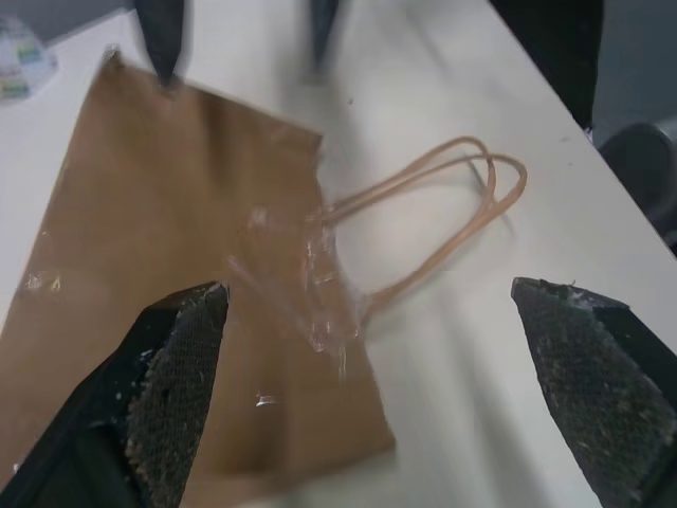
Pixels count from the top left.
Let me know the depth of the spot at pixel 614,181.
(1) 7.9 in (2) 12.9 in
(1)
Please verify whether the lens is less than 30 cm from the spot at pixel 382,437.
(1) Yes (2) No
(1)
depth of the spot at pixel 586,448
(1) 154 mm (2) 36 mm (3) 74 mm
(3)
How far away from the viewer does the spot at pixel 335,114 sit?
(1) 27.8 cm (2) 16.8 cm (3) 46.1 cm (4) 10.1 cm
(1)
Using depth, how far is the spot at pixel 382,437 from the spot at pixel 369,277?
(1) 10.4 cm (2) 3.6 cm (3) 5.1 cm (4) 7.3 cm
(4)
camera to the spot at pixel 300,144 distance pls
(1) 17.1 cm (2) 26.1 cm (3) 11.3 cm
(2)
